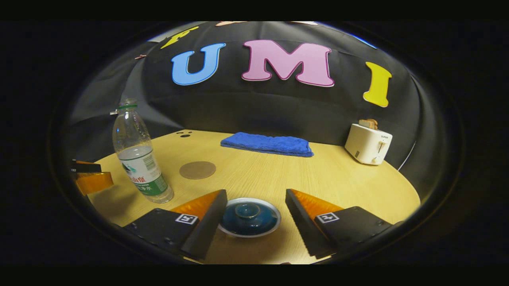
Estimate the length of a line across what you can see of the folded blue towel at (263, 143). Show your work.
True span ~ 35.4 cm
Opposite edges: (223, 139), (310, 148)
Span in the image = sqrt((310 - 223)**2 + (148 - 139)**2) = 87 px
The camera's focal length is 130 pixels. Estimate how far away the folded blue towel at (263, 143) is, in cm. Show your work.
Distance from the camera = focal length * true span / span in the image = 130 * 35.4 / 87 = 52.9 cm
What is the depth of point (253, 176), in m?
0.31
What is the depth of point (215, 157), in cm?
40.5
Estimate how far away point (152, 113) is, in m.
0.70
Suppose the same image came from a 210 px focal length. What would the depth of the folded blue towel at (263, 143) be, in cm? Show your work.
Distance from the camera = focal length * true span / span in the image = 210 * 35.4 / 87 = 85.4 cm
